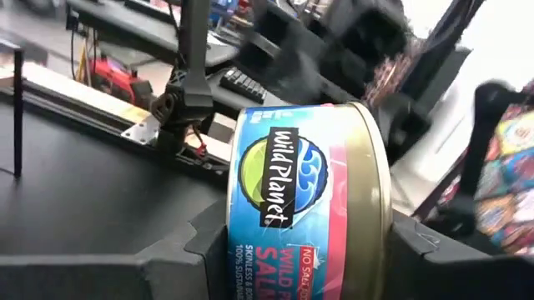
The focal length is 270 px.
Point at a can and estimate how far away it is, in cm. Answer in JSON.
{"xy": [309, 211], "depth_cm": 7.4}
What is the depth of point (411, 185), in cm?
355.6
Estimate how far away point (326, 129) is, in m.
0.084
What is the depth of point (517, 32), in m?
3.008
